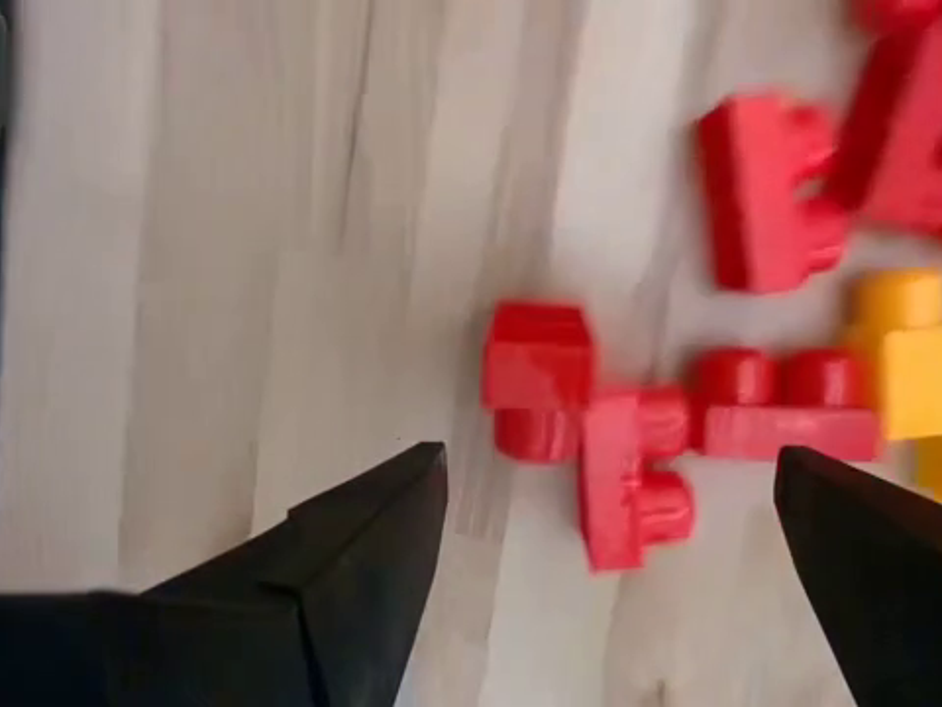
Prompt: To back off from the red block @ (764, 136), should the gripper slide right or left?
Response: Left.

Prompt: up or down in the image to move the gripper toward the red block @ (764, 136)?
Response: Up.

